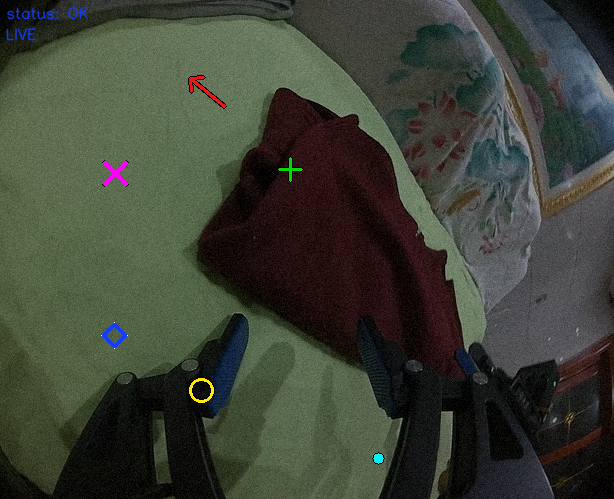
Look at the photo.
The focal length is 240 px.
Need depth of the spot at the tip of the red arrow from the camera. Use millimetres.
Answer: 137
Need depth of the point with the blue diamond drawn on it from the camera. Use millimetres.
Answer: 69
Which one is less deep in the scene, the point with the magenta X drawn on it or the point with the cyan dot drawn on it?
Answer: point with the magenta X drawn on it
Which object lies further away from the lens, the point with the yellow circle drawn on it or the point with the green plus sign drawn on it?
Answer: point with the green plus sign drawn on it
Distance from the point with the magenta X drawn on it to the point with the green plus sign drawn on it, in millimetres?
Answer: 105
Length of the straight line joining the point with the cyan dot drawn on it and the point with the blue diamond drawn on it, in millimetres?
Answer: 227
